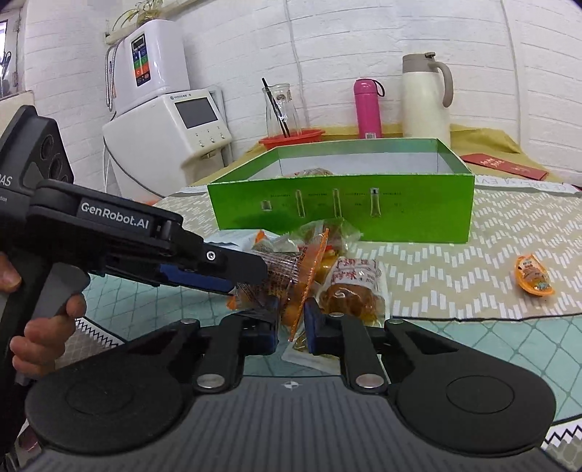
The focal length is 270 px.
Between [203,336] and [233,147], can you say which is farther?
[233,147]

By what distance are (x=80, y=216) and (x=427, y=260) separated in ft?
0.79

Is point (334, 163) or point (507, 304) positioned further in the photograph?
point (334, 163)

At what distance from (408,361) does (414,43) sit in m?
0.81

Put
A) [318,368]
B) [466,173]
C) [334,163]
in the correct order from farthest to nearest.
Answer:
1. [334,163]
2. [466,173]
3. [318,368]

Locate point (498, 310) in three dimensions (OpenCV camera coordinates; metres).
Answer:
(0.142, 0.051, 0.143)

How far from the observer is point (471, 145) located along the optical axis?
58.9 cm

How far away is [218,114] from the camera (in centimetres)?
83.6

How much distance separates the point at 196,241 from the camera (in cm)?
12.1

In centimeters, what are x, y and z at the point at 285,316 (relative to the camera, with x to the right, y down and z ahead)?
(-0.4, 4.3, 14.1)

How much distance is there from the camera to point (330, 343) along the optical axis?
8.7cm

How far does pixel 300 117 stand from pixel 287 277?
73.6cm

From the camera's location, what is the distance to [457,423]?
0.04 meters

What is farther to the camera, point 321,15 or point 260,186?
point 321,15

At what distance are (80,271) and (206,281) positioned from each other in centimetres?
9.2

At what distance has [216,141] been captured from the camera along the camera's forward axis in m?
0.81

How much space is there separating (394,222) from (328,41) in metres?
0.68

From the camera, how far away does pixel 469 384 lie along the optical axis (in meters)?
0.05

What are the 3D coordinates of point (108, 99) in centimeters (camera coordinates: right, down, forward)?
(-56.8, -42.4, 61.4)

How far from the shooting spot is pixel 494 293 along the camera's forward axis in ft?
0.52

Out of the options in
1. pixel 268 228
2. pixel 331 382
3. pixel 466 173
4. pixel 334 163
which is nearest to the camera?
pixel 331 382

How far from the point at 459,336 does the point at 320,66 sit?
78.2cm

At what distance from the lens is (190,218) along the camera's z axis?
41.1 centimetres
